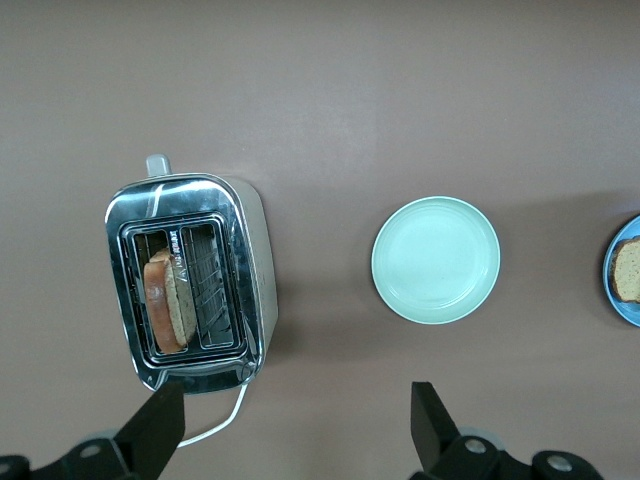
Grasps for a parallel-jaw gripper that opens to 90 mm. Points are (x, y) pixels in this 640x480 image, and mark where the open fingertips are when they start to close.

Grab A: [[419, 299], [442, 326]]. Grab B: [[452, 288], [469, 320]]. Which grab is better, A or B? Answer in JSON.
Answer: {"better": "B", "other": "slips"}

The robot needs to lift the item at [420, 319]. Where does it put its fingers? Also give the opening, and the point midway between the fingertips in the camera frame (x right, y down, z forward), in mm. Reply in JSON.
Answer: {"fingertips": [[429, 330], [432, 295]], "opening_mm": 58, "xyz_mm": [172, 110, 616]}

